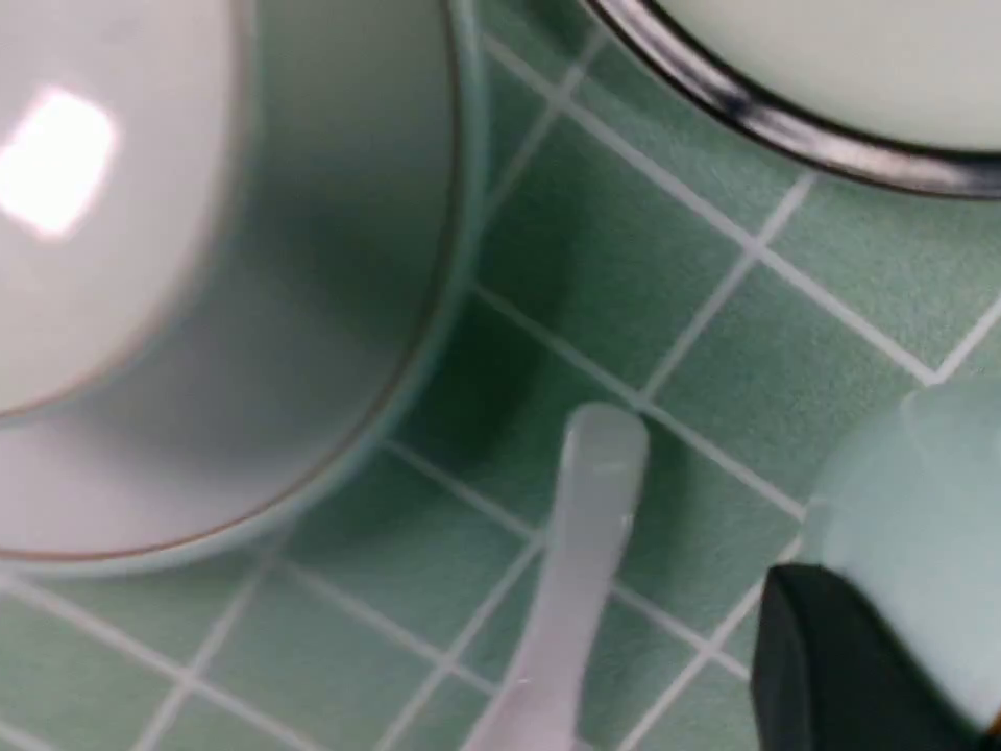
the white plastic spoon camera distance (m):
0.203
